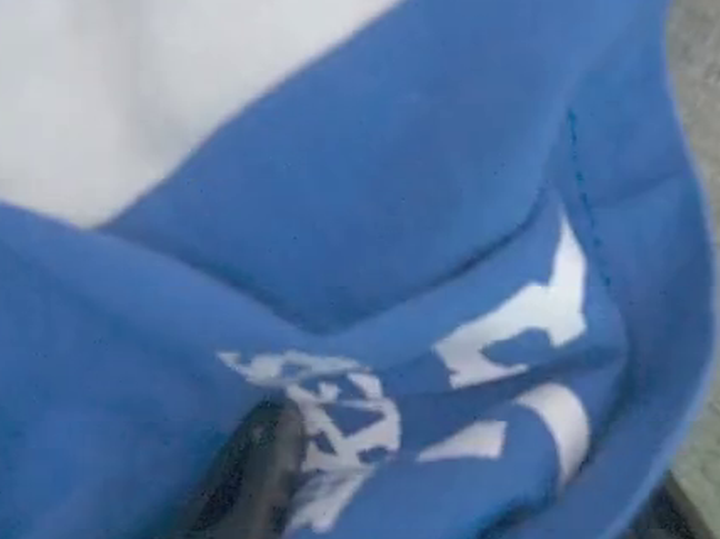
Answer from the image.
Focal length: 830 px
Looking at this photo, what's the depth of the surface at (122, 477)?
9.5 centimeters.
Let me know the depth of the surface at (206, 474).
9.2 centimeters.
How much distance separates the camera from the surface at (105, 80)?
10.3 centimeters.
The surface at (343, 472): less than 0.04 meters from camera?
No.
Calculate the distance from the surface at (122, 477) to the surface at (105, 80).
4.7 centimeters.
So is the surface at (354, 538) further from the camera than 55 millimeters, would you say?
Yes.
